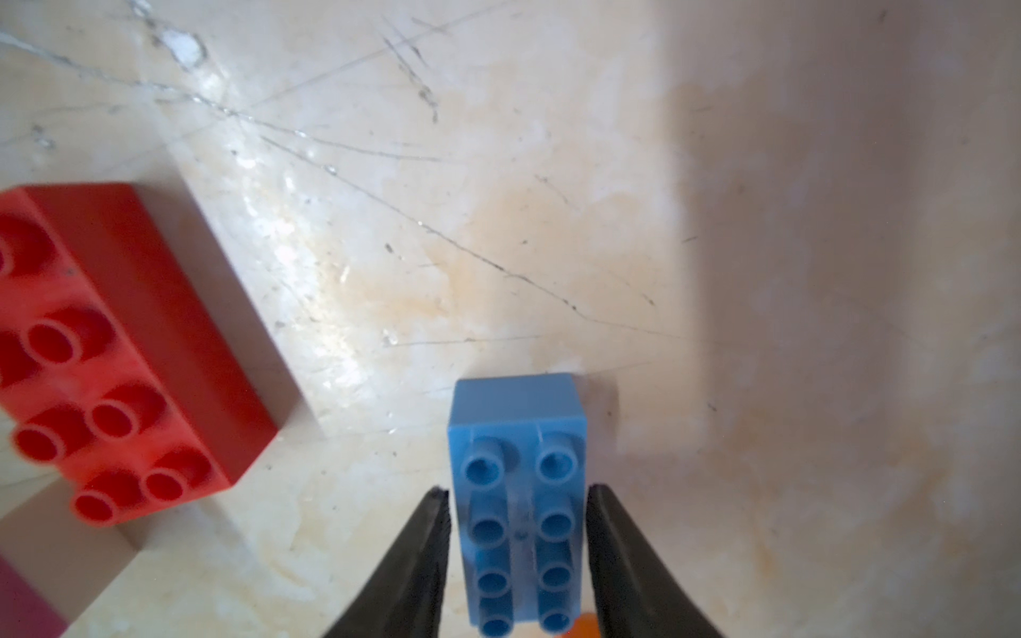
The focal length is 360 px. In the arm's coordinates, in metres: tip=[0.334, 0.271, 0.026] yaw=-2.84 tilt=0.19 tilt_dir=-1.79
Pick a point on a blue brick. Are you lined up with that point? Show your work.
Blue brick: at (516, 430)
Spot straight below the gripper: (516, 517)
Gap right in the picture ≈ -0.001 m
Gap up in the picture ≈ 0.030 m
Picture right, in the arm's axes = (cos(yaw), sin(yaw)) = (cos(-2.84), sin(-2.84)) = (-0.955, -0.297)
Picture up, in the arm's axes = (-sin(yaw), cos(yaw)) = (0.297, -0.955)
Move = gap right · picture right + gap up · picture up = -0.001 · (-0.955, -0.297) + 0.030 · (0.297, -0.955) = (0.010, -0.028) m
Target = tip + move = (0.334, 0.271) + (0.010, -0.028) = (0.344, 0.243) m
Distance to move = √(0.010² + (-0.028)²) = 0.030 m
Lined up (within 0.02 m)? 0.030 ≥ 0.02, so no
